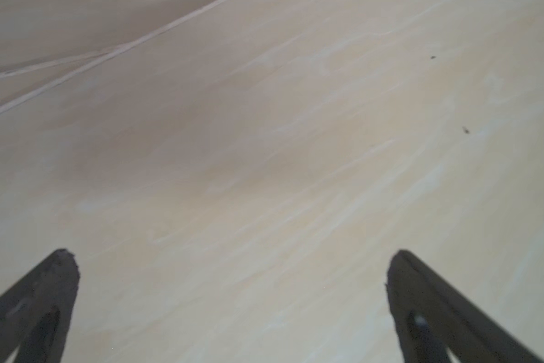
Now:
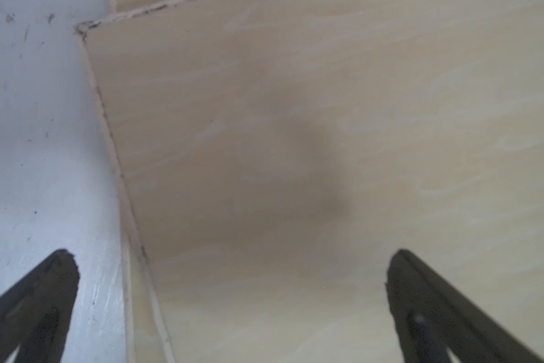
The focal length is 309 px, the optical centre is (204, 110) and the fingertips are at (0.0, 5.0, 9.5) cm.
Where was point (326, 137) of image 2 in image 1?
[69, 219]
